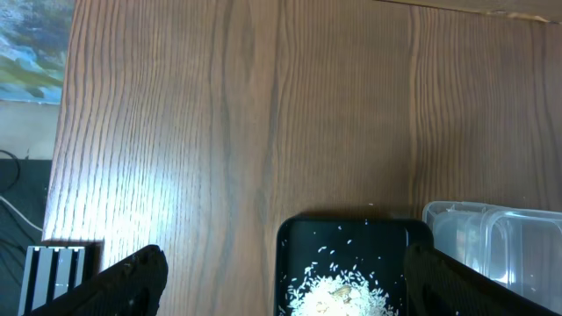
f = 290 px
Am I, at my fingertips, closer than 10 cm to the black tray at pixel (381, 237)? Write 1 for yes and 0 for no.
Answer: 0
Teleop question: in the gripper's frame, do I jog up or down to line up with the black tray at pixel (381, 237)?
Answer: down
